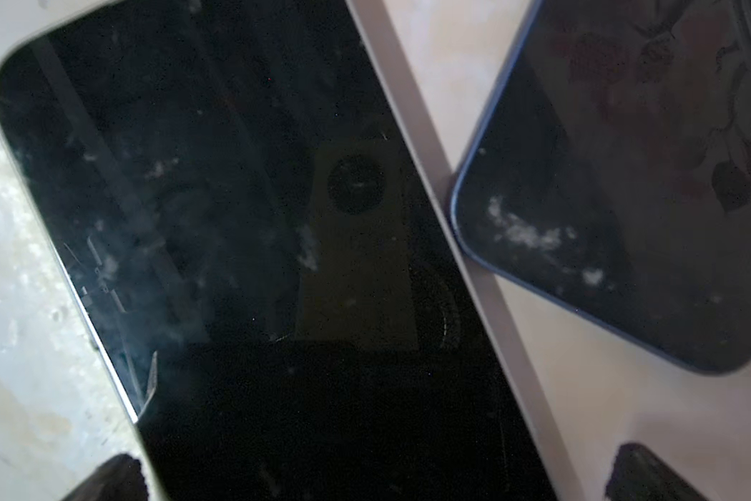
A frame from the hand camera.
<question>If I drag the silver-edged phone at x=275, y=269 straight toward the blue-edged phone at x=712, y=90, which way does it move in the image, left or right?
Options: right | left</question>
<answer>right</answer>
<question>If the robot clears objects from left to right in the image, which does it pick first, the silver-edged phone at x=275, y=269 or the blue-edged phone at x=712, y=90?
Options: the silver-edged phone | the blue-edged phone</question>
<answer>the silver-edged phone</answer>
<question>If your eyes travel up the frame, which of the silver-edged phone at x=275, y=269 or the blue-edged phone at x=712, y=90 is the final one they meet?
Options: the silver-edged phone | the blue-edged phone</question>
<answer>the blue-edged phone</answer>
